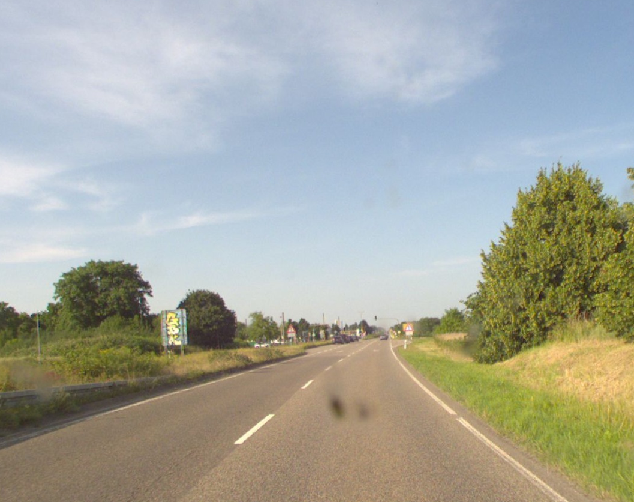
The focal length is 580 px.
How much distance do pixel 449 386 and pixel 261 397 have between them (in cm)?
498

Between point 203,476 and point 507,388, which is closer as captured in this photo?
point 203,476

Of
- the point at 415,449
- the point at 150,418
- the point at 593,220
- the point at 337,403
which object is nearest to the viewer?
the point at 415,449

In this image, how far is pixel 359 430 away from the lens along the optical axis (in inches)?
354

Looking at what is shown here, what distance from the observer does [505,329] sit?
25.2 m

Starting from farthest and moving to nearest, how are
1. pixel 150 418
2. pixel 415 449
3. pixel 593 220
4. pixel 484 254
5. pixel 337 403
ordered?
pixel 484 254 > pixel 593 220 > pixel 337 403 > pixel 150 418 > pixel 415 449

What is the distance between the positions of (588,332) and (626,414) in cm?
1204

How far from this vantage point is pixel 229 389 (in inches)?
667

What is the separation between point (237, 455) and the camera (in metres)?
7.24

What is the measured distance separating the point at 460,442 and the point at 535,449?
3.72ft

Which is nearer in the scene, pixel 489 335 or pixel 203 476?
pixel 203 476

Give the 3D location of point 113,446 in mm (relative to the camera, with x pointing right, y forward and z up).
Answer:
(-2832, 8039, -2712)

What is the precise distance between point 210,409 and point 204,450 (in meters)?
4.49

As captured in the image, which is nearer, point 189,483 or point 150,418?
point 189,483

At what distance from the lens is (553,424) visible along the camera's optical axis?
775 cm

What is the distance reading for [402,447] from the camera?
749cm

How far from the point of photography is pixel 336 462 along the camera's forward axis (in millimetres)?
6615

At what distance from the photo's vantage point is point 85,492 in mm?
5655

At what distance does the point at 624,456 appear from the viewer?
5.65m

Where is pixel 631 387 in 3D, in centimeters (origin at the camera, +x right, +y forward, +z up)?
(568, 990, -242)

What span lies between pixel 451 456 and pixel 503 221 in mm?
22422

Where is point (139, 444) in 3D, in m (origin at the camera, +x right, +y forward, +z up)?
(-2.54, 8.24, -2.76)

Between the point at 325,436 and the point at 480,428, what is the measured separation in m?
2.58
